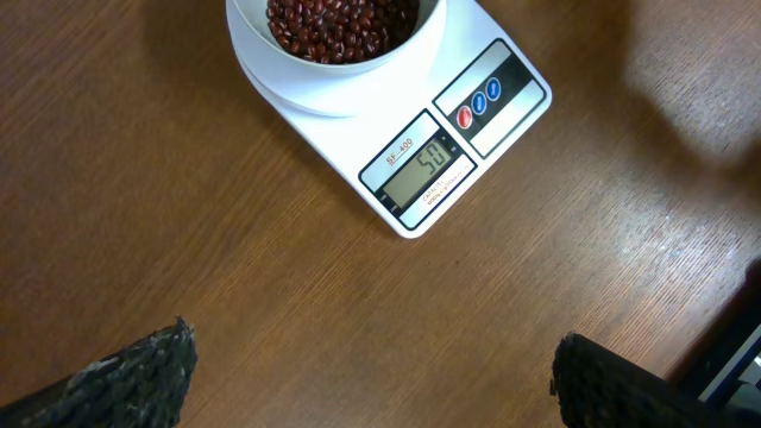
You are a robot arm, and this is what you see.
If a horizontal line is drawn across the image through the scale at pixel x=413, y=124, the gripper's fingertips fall below it.
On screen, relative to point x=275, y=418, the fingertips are higher.
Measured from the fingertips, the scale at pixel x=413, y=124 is 20.1 centimetres away.
